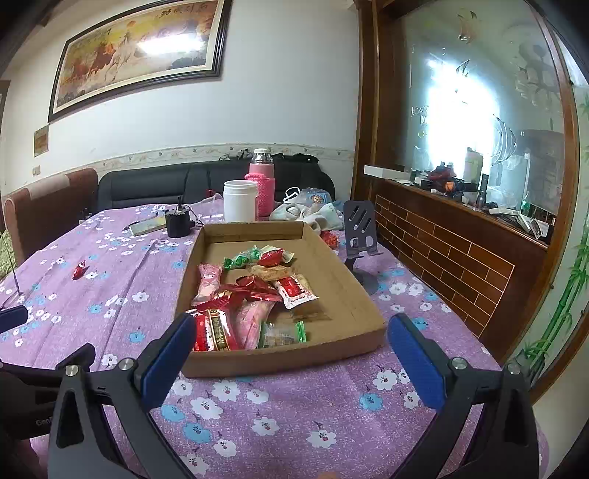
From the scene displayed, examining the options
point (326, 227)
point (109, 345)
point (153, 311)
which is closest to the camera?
point (109, 345)

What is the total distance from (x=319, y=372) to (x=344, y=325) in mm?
75

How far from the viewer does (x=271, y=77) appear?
4.660ft

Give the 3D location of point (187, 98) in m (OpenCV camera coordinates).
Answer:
(-0.828, -1.174, 1.350)

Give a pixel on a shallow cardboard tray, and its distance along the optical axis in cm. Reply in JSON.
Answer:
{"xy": [342, 290], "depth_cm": 29.9}

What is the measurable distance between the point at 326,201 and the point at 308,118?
0.86 metres

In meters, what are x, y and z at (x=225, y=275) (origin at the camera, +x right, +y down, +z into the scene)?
(-0.101, 0.041, 0.327)

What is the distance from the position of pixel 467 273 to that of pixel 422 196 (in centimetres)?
40.8

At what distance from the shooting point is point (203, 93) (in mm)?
1364

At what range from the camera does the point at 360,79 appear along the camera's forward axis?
1320 millimetres

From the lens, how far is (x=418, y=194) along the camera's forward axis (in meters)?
0.92

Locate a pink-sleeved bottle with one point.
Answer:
(261, 184)

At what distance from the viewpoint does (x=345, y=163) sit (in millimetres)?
1834

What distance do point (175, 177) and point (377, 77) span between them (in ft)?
5.14

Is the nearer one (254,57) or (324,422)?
(324,422)

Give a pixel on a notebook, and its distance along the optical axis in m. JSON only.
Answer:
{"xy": [149, 224], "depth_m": 0.515}

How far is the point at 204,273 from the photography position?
292 mm

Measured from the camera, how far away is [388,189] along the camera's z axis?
1.17 meters

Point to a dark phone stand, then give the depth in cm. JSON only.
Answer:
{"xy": [360, 239], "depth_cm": 31.7}

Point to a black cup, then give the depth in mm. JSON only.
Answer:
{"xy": [178, 222], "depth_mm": 455}

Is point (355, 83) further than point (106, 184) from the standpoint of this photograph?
Yes

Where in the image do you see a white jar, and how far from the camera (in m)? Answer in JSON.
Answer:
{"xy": [240, 200], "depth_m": 0.496}

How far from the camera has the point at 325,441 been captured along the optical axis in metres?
0.12
